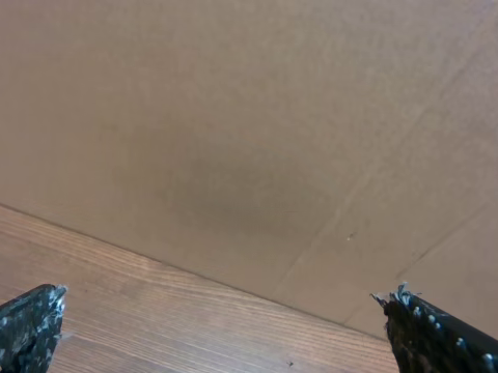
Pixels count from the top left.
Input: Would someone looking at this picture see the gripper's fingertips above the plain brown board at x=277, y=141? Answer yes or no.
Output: no
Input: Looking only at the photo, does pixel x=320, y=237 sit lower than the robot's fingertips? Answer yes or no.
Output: no
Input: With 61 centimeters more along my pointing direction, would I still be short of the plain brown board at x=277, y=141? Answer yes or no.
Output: no
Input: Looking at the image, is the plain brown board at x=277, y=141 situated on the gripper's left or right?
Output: right
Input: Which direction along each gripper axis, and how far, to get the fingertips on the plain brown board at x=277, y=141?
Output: right: 5.5 centimeters, down: 5.2 centimeters, forward: 30.5 centimeters
